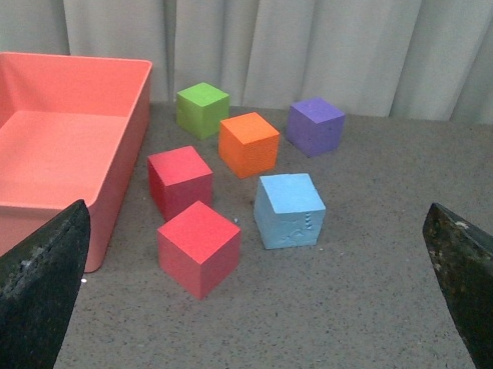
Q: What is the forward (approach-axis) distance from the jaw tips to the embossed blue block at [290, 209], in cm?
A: 25.2 centimeters
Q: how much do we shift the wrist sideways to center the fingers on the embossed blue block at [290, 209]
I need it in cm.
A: 6.8 centimeters right
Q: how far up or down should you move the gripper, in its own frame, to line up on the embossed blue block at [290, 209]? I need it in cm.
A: 20.5 centimeters down
